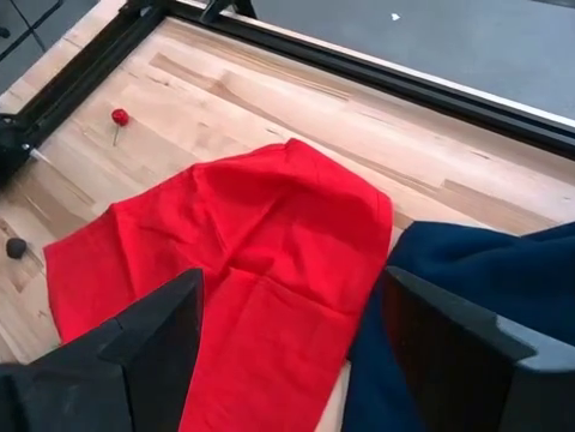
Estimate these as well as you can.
Q: What is the distance between the camera and point <459, 52>? I need it in cm. Format: JSON
A: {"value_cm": 157.0}
Q: What's the range from the camera to point <176, 351>? I need it in cm. Format: JSON
A: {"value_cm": 7.9}
Q: Roughly how far is point <260, 275> from point <567, 18> in the actual scene? I need it in cm. Format: JSON
A: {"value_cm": 175.6}
